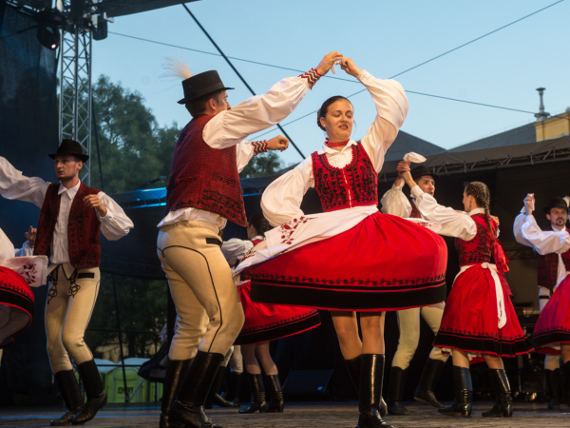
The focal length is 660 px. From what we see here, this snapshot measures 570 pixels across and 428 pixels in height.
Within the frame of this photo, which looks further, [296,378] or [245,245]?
[296,378]

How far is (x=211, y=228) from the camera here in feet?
8.99

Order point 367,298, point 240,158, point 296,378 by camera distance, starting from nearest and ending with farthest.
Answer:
point 367,298 < point 240,158 < point 296,378

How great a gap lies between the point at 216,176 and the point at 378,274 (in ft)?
2.57

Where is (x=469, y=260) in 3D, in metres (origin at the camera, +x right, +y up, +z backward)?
(1.22, -0.30, -4.29)

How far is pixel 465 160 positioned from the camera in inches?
304

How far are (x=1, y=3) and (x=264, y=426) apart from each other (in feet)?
21.5

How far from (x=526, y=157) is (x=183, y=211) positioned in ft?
19.0

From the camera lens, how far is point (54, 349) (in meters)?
3.74

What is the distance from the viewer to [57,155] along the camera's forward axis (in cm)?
403

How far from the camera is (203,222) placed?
107 inches

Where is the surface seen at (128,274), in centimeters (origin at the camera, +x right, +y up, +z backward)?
(-280, -108, -1189)

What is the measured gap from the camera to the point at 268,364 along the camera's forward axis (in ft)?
17.0

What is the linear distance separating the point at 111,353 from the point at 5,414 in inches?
1022

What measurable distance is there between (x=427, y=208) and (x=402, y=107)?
4.45ft

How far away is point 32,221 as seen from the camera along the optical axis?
25.7 feet

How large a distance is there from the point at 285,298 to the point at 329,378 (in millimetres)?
5670

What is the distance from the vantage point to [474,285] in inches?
164

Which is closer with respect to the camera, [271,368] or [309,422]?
[309,422]

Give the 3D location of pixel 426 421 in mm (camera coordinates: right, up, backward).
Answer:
(758, -1116, -3508)

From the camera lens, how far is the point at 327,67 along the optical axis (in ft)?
9.11

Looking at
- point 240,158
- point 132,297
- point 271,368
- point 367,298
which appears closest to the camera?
point 367,298

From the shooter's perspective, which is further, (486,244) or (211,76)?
(486,244)
